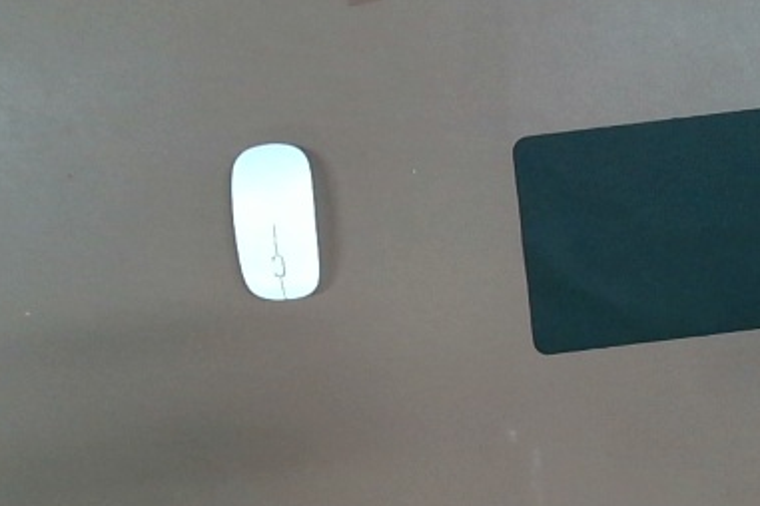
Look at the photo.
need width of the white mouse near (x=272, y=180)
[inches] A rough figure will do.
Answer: That'd be about 2 in.
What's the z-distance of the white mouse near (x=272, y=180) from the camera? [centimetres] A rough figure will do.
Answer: About 55 cm from the camera.
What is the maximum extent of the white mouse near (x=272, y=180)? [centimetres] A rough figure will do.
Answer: Best guess, 11 cm.
